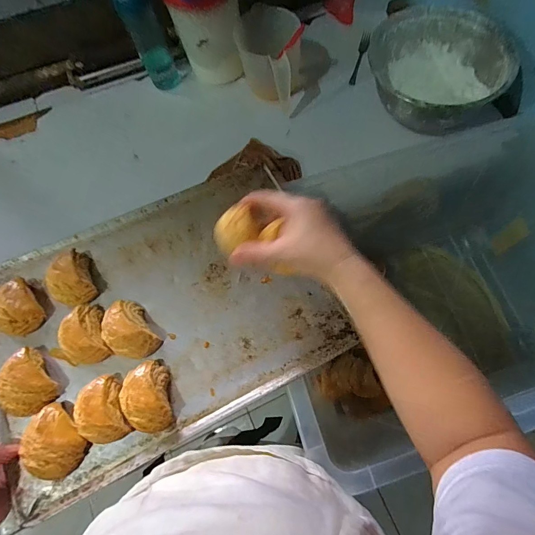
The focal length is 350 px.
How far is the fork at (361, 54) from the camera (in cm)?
90.3
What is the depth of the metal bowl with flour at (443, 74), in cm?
77.1
